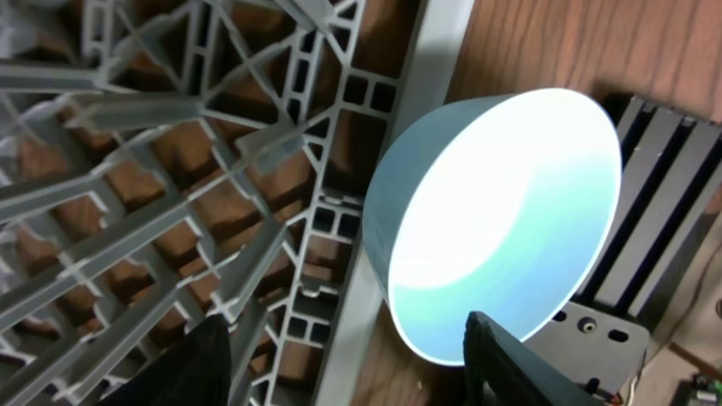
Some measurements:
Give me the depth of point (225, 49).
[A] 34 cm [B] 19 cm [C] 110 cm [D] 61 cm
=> B
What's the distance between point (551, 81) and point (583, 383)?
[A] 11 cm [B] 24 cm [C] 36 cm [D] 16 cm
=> D
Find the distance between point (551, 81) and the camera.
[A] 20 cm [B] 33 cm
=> A
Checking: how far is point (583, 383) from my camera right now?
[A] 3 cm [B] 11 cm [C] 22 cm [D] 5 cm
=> C
